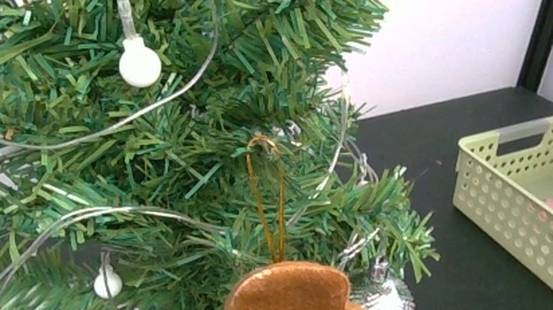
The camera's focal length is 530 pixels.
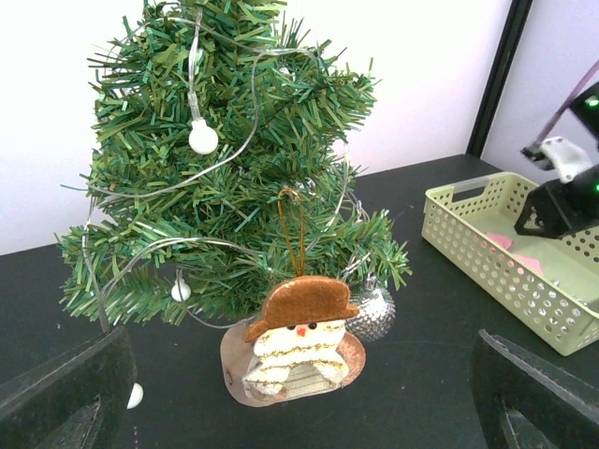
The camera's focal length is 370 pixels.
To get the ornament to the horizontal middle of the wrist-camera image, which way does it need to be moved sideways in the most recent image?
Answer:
right
